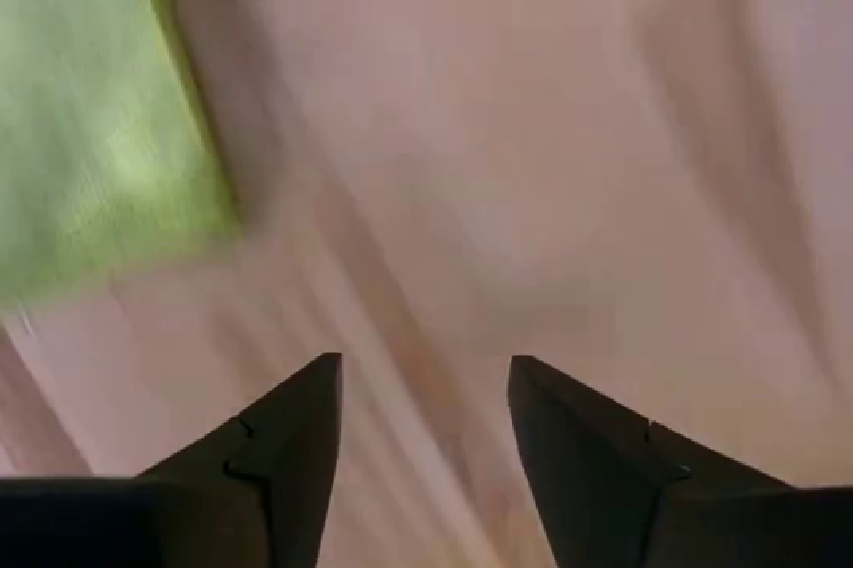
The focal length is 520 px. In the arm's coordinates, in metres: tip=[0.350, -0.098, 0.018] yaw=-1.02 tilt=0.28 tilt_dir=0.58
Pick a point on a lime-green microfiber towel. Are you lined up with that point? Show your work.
Lime-green microfiber towel: at (51, 182)
Where the gripper would land: (429, 359)
Offset right in the image ≈ -0.094 m
Offset up in the image ≈ 0.045 m
Image right, in the arm's axes = (cos(yaw), sin(yaw)) = (cos(-1.02), sin(-1.02)) = (0.523, -0.852)
Image up, in the arm's axes = (-sin(yaw), cos(yaw)) = (0.852, 0.523)
Move = offset right × image right + offset up × image up = -0.094 × (0.523, -0.852) + 0.045 × (0.852, 0.523) = (-0.011, 0.104) m
Target = tip + move = (0.350, -0.098) + (-0.011, 0.104) = (0.339, 0.006) m
Length of the move = √((-0.011)² + 0.104²) = 0.105 m
Lined up (within 0.02 m)? 0.105 ≥ 0.02, so no
